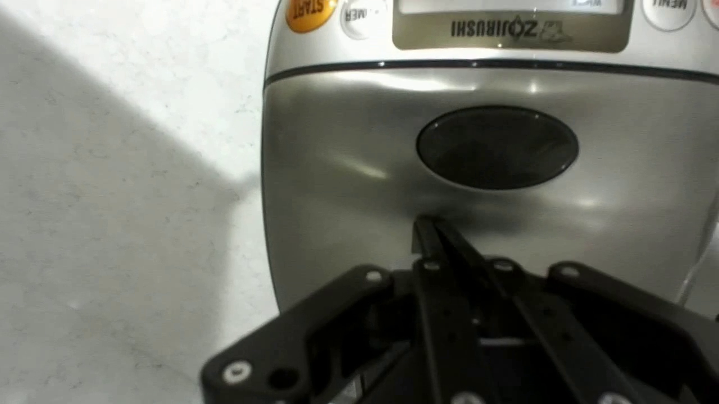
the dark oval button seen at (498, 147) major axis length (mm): 62
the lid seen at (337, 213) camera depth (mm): 194
